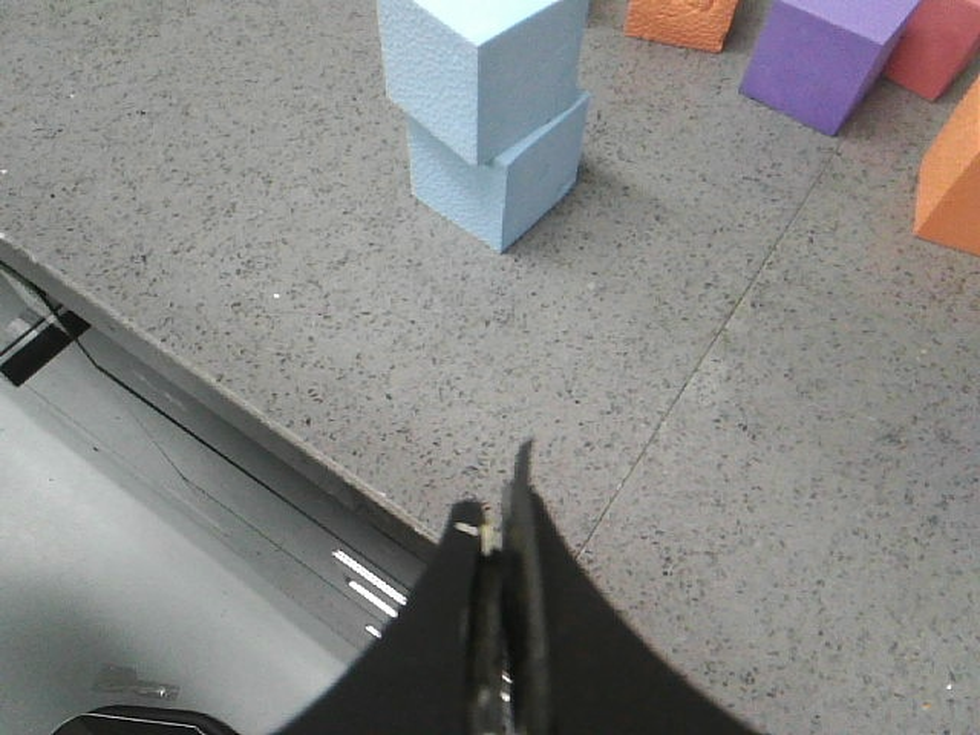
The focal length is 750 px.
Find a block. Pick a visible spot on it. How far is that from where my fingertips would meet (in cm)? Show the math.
Where the fingertips would meet: pixel (504, 556), depth ≈ 11.7 cm
Block: pixel (481, 72), depth ≈ 27.8 cm
Forward = object depth − fingertip depth = 27.8 − 11.7 = 16.1 cm
Right of the fingertips ≈ -0.4 cm
Down from the fingertips ≈ -13.4 cm
Straight-line distance = √(forward² + right² + down²) = √(16.1² + (-0.4)² + (-13.4)²) = 21.0 cm
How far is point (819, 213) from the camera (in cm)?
39.0
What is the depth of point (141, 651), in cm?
107.1
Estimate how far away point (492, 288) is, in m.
0.36
